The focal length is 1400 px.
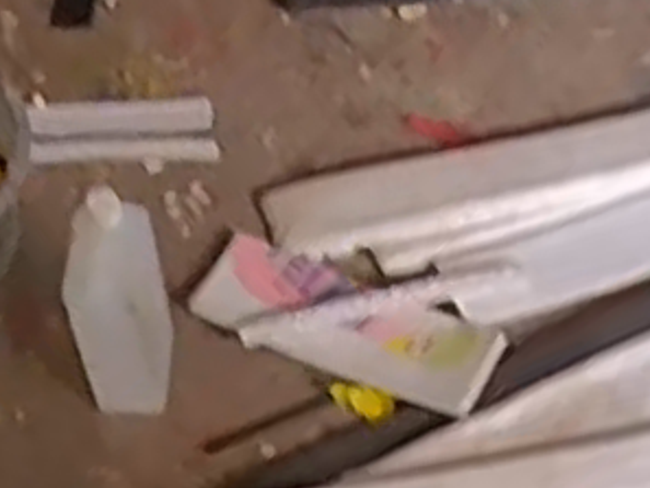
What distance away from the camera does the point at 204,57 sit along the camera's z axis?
4.651 ft

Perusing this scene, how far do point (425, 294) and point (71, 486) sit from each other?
355 mm

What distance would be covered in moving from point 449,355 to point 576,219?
0.191 metres

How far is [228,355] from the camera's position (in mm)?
1245

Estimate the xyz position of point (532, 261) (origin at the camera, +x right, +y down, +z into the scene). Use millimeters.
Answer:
(187, 16, 1281)

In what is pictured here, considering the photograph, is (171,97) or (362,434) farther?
(171,97)

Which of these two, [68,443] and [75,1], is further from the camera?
[75,1]

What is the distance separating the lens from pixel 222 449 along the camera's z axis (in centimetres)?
119.7

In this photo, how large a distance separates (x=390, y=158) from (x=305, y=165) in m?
0.082

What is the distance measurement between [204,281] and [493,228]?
0.887 feet

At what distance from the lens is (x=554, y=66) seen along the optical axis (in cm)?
142.0

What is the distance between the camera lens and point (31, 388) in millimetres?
1228

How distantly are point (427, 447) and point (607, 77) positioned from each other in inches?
18.00

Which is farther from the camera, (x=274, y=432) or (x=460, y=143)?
(x=460, y=143)

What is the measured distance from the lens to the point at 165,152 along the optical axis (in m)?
1.363

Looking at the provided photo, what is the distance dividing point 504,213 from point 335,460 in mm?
287

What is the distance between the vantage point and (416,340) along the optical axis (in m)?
1.238

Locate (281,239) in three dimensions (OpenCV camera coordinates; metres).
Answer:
(-0.041, -0.004, 1.307)

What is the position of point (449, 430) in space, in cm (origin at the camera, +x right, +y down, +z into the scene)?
(10.6, 15.9, 120.2)

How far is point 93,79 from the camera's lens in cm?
142.8

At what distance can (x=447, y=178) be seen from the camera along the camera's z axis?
1.330 m
